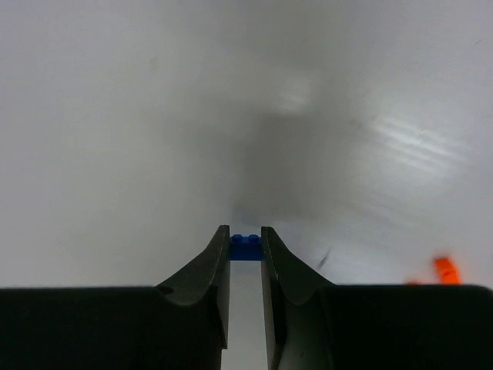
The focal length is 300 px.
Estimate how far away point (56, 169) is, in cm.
18.0
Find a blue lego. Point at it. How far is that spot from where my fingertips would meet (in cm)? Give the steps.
Where the fingertips would meet: pixel (246, 232), depth ~ 14.9 cm
Blue lego: pixel (245, 248), depth ~ 14.0 cm
Ahead = object depth - fingertip depth = 14.0 - 14.9 = -0.9 cm
Right of the fingertips ~ 0.0 cm
Down from the fingertips ~ 0.6 cm
Distance = sqrt(ahead**2 + right**2 + down**2) = sqrt((-0.9)**2 + 0.0**2 + 0.6**2) = 1.1 cm
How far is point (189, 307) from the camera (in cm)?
4.2
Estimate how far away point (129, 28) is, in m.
0.145
